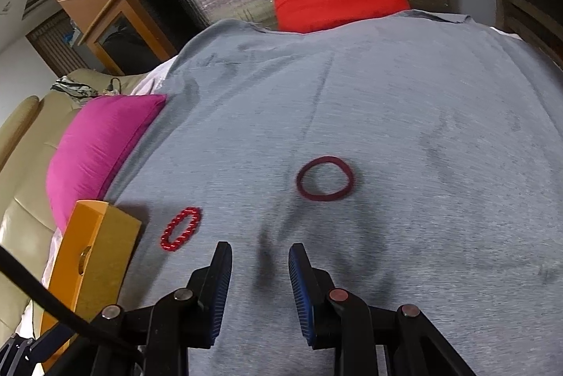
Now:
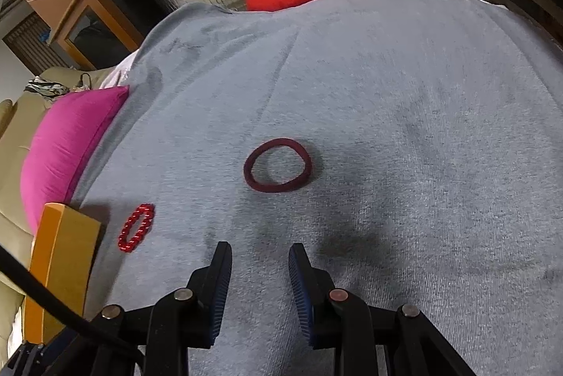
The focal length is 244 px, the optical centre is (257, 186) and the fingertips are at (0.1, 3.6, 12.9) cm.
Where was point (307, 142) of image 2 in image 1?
[349, 160]
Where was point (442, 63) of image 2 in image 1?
[460, 94]
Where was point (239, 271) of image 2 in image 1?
[285, 269]
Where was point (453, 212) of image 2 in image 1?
[465, 220]
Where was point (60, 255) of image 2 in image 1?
[99, 251]
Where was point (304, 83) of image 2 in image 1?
[343, 108]
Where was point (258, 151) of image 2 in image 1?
[307, 166]
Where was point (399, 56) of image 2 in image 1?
[423, 87]
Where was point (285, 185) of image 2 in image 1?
[331, 195]
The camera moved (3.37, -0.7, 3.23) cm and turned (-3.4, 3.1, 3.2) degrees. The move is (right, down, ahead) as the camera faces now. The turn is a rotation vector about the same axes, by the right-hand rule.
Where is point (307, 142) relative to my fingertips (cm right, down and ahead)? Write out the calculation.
In image 1: (349, 160)
Lens distortion: too large to triangulate
Estimated depth ~ 19.2 cm
Right of the camera ~ 4.1 cm
Down from the camera ~ -3.5 cm
Offset = (right, down, depth) - fingertips = (4.1, -3.5, 19.2) - (0.1, 3.6, 12.9) = (4.0, -7.1, 6.3) cm
Between the fingers? no
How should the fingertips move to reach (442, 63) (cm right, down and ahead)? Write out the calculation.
In image 1: (460, 94)
Lens distortion: too large to triangulate
Estimated depth ~ 16.8 cm
Right of the camera ~ 18.7 cm
Down from the camera ~ -12.3 cm
Offset = (right, down, depth) - fingertips = (18.7, -12.3, 16.8) - (0.1, 3.6, 12.9) = (18.6, -15.9, 3.9) cm
Between the fingers? no
